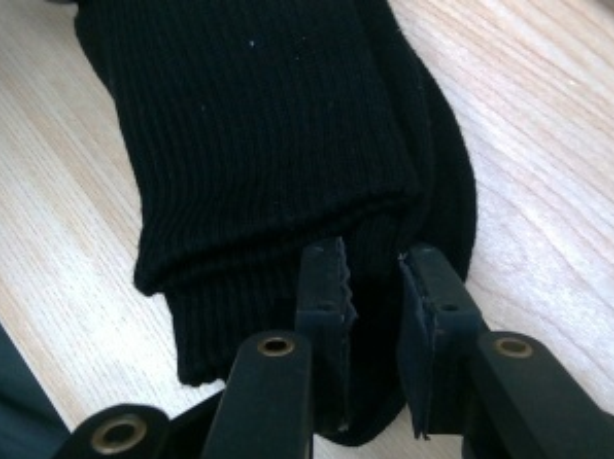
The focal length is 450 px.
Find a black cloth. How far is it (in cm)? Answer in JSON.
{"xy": [291, 130], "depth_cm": 10.7}
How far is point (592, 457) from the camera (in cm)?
4.6
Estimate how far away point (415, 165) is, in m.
0.102
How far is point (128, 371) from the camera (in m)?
0.137
